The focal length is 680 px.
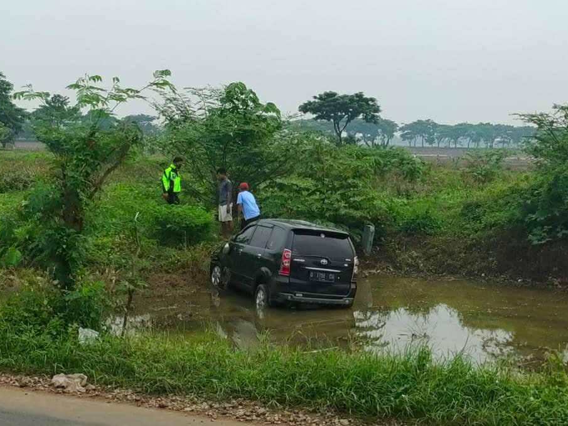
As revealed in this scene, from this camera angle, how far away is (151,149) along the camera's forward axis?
16150 mm

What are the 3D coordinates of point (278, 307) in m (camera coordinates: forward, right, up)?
(12.79, -0.11, -1.77)

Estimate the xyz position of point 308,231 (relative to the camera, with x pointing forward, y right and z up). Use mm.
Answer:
(12521, 445, -344)

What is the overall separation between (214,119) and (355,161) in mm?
4183

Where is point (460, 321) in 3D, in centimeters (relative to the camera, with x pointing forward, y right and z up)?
(1258, 322, -198)

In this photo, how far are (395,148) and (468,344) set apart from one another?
25.8m

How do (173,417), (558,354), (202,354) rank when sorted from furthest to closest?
(558,354)
(202,354)
(173,417)

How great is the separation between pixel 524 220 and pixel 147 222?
958cm

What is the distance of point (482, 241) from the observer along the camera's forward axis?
60.5ft

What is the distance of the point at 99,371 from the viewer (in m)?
7.25

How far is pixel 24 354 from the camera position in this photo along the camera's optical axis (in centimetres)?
755

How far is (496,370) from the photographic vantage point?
6933 mm

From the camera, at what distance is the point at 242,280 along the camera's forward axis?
13462 millimetres

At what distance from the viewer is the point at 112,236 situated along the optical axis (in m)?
15.8

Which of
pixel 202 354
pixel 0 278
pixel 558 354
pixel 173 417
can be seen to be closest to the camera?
pixel 173 417

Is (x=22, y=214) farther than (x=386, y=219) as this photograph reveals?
No

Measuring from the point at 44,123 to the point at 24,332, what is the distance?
2.55 m

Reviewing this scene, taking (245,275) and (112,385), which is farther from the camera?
(245,275)

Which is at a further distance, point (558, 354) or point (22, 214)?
point (558, 354)

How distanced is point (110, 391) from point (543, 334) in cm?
773

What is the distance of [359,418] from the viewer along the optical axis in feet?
21.0

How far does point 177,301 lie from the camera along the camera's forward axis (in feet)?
43.3

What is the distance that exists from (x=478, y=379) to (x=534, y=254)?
11.8 metres
